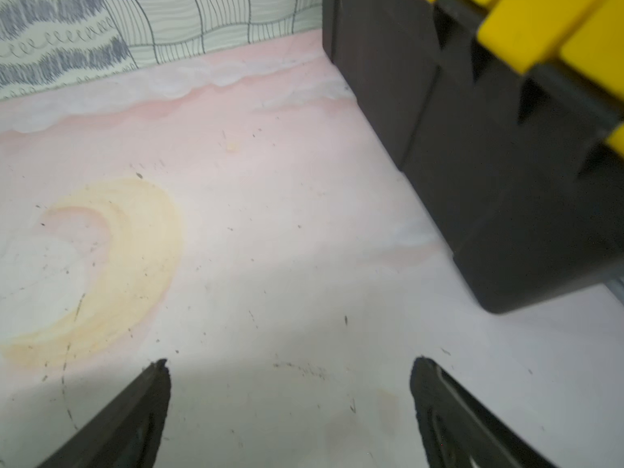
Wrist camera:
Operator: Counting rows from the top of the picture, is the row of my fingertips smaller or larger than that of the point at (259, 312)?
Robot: larger
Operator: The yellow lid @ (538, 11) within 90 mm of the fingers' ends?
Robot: no
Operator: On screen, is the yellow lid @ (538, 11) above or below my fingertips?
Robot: above
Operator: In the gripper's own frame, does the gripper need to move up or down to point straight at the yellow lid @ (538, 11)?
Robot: up
